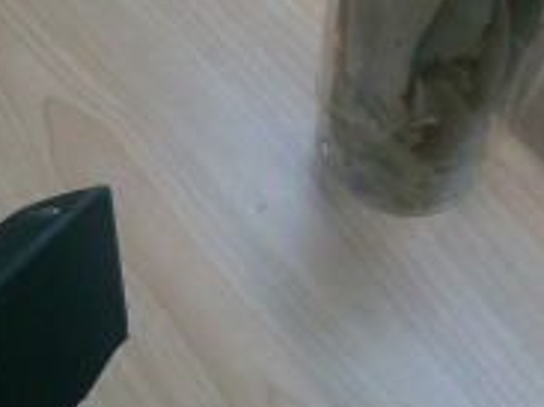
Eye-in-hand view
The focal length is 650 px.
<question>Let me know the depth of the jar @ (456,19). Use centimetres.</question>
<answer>approximately 14.2 cm</answer>
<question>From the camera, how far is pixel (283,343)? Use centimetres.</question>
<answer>approximately 20.7 cm</answer>
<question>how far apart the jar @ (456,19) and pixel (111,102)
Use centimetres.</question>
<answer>approximately 14.3 cm</answer>
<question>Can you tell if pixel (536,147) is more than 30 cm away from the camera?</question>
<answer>no</answer>
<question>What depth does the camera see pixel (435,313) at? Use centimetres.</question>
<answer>approximately 20.9 cm</answer>
